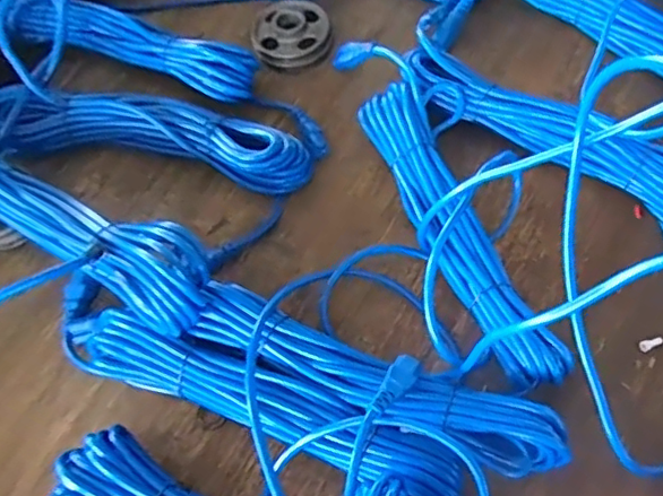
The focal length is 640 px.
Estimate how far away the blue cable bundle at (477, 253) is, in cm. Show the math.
Edges: (374, 95), (546, 382)
Physical span ≈ 31.2 cm
Apparent span = √((546 − 374)² + (382 − 95)²) = 335 px
Distance = focal length × physical span / apparent span = 640 × 31.2 / 335 = 59.6 cm
